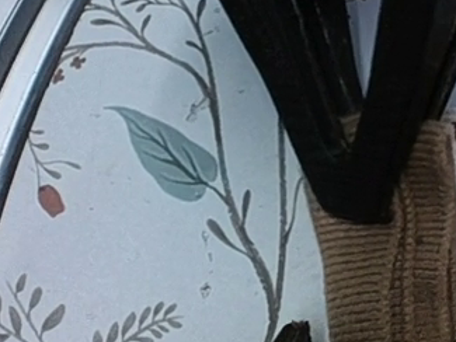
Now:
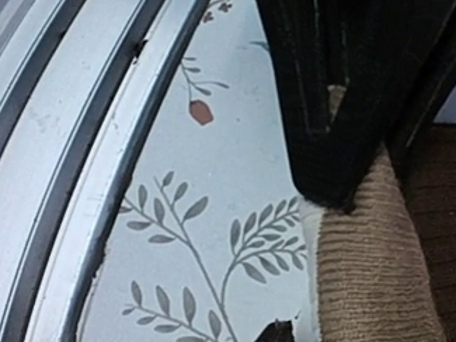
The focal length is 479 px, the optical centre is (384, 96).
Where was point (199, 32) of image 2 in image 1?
[48, 97]
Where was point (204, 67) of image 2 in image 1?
[53, 143]
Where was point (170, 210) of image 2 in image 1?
[27, 321]
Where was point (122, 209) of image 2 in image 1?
out of view
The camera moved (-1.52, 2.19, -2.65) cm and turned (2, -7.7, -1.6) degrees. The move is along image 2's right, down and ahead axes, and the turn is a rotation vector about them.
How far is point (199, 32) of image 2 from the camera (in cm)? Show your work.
Match in image 1: (48, 97)
Lens distortion: too large to triangulate
Depth by eye: about 14.2 cm
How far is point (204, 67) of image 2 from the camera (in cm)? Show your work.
Match in image 1: (53, 143)
Lens distortion: too large to triangulate
Depth by eye: about 13.6 cm
